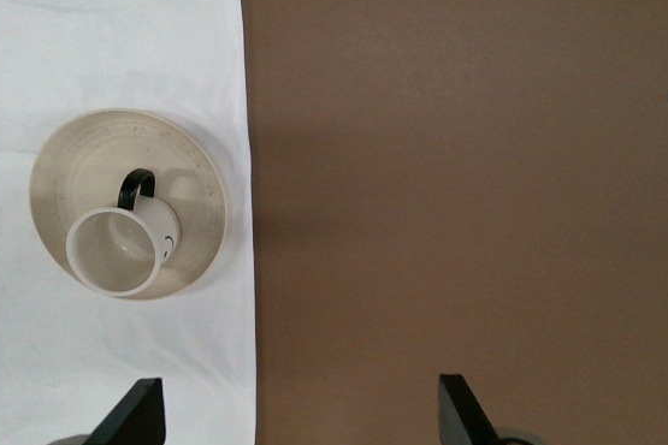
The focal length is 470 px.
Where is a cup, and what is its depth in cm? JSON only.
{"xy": [119, 245], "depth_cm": 56.4}
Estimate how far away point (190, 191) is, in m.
0.545
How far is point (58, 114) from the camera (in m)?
0.527
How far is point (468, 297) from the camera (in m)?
0.577
